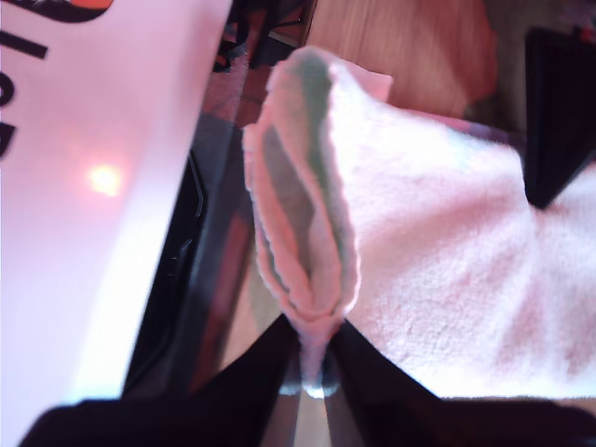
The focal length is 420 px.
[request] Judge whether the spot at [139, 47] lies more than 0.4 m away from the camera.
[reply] no
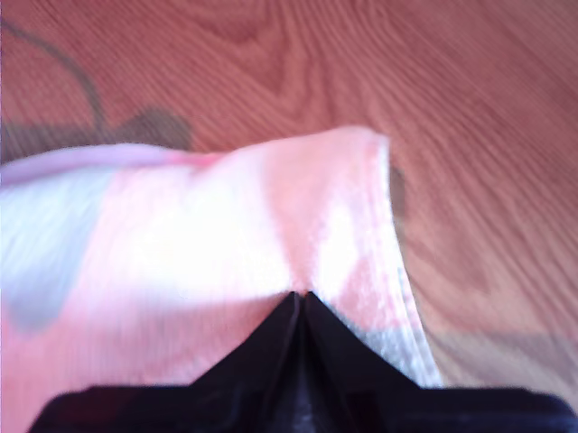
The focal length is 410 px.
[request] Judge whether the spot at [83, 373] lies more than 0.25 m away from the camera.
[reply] no
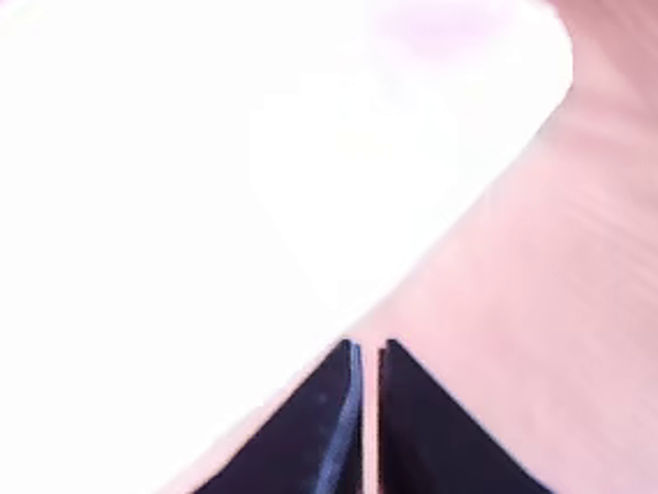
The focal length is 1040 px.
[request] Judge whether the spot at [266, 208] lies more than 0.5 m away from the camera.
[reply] no
